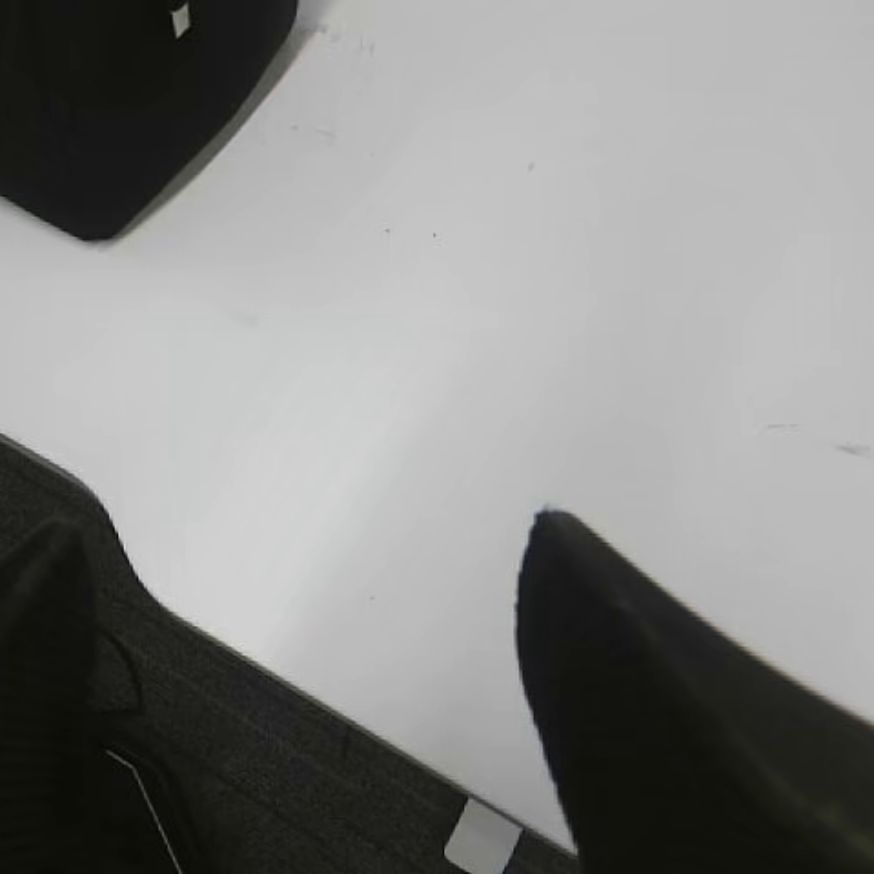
the black bag @ (79, 93) alignment move from the gripper axis: 0.080 meters to the left, then 0.041 meters up
depth to the black bag @ (79, 93): 0.326 meters
